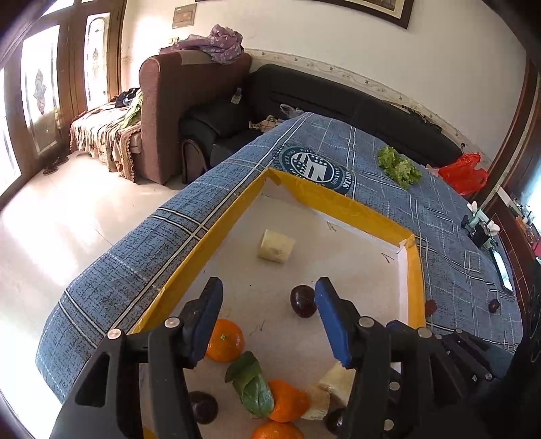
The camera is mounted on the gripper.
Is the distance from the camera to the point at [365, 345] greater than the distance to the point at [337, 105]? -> no
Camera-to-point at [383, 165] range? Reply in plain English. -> The distance between the lens and the point at [383, 165] is 444 mm.
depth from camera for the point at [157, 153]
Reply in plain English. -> The distance from the camera to the point at [157, 153] is 1108 mm.
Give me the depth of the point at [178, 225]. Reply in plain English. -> Looking through the camera, the point at [178, 225] is about 213 mm away.
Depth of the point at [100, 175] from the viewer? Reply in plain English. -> As far as I can tell, the point at [100, 175] is 1302 mm from the camera.
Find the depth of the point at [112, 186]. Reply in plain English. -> The distance between the camera and the point at [112, 186] comes out to 1251 mm.
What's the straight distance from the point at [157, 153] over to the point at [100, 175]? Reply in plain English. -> distance from the point at [157, 153] to the point at [100, 175] is roughly 765 mm
